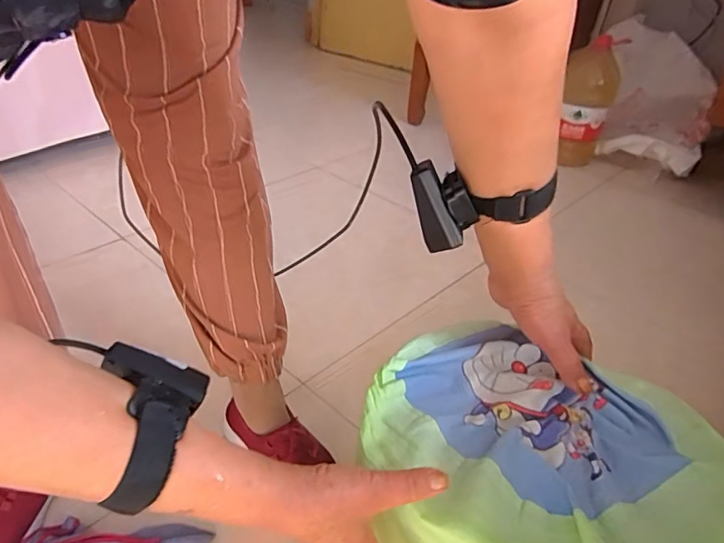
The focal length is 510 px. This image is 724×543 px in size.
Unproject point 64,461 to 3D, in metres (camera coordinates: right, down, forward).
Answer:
(-0.145, 0.092, 0.226)

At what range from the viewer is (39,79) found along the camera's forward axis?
132.6 centimetres

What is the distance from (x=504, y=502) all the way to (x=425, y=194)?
0.245 meters

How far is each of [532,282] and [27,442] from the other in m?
0.385

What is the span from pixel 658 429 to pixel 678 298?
92.6 cm

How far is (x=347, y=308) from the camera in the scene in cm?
100.4

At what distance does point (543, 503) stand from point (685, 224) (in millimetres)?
1219

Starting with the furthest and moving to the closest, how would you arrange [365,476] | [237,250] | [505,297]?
[237,250] > [505,297] > [365,476]

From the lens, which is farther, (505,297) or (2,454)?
(505,297)

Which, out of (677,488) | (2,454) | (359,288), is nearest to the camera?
(2,454)

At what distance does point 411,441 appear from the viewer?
0.407m

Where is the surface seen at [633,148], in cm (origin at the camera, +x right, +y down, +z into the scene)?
(76.3, -33.7, 156.1)

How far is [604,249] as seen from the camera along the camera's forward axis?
1471 millimetres

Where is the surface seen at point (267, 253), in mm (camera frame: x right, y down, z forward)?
(-115, -19, 599)

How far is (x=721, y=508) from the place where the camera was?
38.2 centimetres

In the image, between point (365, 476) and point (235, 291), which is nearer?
point (365, 476)

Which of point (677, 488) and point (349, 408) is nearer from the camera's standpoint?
point (677, 488)

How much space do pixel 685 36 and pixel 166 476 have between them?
198.3 centimetres

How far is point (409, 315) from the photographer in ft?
3.199

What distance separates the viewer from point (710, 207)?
1413 mm

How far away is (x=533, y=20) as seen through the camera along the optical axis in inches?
11.98

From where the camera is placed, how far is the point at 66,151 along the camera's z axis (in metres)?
1.291

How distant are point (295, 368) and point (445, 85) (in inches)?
21.98
